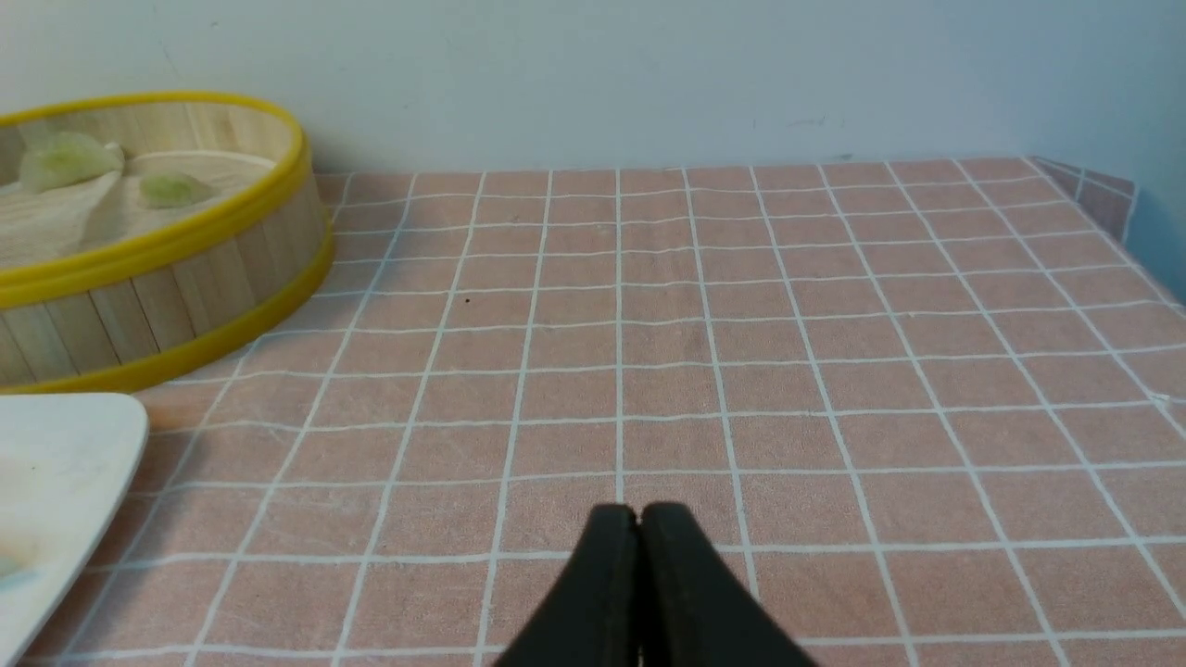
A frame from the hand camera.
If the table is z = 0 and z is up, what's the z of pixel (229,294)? Approx. 28 millimetres
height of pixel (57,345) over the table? Approx. 34 millimetres
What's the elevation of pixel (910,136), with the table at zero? Approx. 15 millimetres
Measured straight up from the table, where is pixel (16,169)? Approx. 41 millimetres
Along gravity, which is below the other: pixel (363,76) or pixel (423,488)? Pixel (423,488)
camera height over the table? Approx. 244 millimetres
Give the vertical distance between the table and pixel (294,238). Approx. 33 millimetres
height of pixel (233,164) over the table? Approx. 31 millimetres
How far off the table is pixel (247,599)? Approx. 0 millimetres
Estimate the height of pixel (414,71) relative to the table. Approx. 74 millimetres
